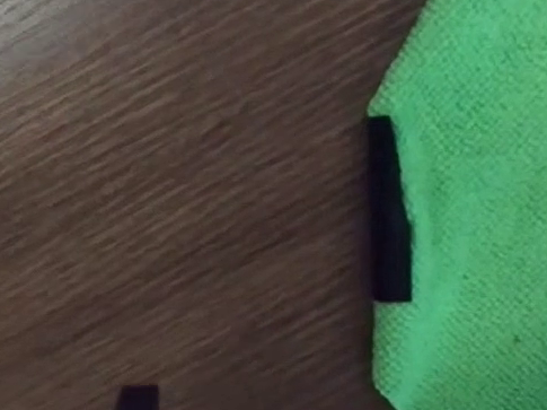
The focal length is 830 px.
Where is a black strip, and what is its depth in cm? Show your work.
Position in the image: (390, 235)
Edges: (387, 116), (392, 301)
Size in the image = √((392 - 387)² + (301 - 116)²) = 185 px
Real size ≈ 5.2 cm
Depth = focal length × real size / size in the image = 830 × 5.2 / 185 = 23.3 cm
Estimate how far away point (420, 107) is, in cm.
22.8
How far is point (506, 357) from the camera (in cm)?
25.0
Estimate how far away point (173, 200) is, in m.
0.234
